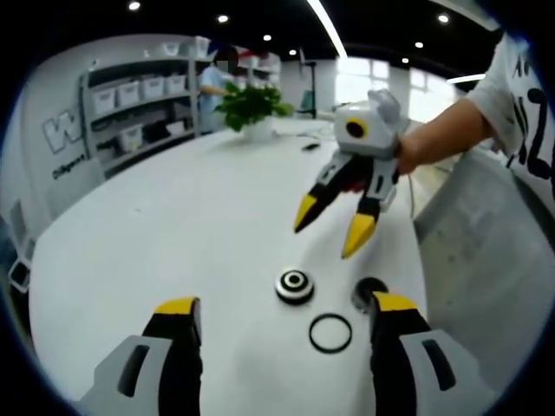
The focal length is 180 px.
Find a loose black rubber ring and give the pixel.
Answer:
[331,333]

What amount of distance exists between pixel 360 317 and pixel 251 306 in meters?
0.120

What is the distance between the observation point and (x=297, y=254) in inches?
9.82

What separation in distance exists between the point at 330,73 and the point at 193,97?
3785 millimetres

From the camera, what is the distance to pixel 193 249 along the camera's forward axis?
258 mm

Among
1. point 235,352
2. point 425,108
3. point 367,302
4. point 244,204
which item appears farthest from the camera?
point 425,108

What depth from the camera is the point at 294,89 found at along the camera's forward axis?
13.927 ft

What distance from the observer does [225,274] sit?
221 mm

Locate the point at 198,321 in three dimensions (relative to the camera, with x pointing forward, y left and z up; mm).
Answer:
(86, 49, -63)

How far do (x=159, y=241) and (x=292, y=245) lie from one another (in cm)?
23.1

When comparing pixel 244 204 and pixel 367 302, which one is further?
pixel 244 204

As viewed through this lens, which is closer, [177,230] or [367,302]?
[367,302]

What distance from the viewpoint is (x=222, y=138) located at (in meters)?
1.021

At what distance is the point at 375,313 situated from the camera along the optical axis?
0.084 m

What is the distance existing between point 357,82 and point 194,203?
16.603 ft

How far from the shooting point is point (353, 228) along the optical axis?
177 mm

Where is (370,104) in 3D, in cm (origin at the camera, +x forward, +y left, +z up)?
(16.7, -10.1, 12.4)

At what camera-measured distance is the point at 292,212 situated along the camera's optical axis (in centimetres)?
33.4
